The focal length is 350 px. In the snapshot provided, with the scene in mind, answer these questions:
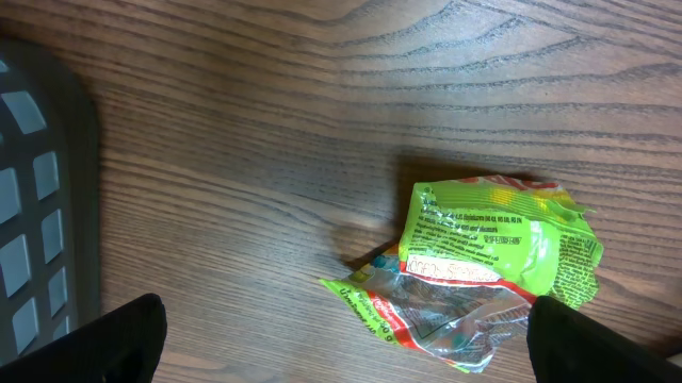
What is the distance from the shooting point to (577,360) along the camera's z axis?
2.81 inches

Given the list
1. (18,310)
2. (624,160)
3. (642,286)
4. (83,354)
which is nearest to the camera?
(83,354)

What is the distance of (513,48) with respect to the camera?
174 mm

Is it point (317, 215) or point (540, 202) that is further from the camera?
point (317, 215)

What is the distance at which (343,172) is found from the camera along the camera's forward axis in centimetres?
20.8

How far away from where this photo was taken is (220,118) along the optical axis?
200mm

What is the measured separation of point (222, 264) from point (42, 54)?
6.26 inches

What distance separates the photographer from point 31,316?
0.177 meters

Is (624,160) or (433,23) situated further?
(624,160)

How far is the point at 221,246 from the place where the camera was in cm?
23.6

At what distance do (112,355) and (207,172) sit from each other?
15.2 centimetres

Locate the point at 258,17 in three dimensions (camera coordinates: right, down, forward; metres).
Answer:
(-0.043, -0.090, 0.177)

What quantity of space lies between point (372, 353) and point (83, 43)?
27.6 cm

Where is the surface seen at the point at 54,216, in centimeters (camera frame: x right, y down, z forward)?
(-14.9, 1.2, 17.7)

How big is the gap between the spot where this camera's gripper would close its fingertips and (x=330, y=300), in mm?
159

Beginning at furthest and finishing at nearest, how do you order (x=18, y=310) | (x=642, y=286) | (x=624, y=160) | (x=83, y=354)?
(x=642, y=286) → (x=624, y=160) → (x=18, y=310) → (x=83, y=354)

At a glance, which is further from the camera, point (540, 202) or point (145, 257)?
point (145, 257)

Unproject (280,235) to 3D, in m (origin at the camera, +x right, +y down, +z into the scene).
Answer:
(-0.041, 0.028, 0.229)

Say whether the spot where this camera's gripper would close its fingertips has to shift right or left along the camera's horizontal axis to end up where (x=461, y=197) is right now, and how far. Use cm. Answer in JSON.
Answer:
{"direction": "right", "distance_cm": 5.8}

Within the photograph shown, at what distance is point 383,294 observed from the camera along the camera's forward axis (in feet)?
0.658

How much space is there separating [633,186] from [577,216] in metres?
0.062

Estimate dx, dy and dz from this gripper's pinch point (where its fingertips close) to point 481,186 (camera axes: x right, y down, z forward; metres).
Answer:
(0.070, -0.037, 0.076)

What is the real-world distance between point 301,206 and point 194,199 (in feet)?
0.228

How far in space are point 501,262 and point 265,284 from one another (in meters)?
0.157

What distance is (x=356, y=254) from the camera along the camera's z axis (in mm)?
231

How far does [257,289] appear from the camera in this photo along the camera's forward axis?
0.816 ft

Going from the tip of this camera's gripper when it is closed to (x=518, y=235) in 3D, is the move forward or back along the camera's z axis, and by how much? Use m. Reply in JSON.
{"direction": "forward", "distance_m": 0.066}
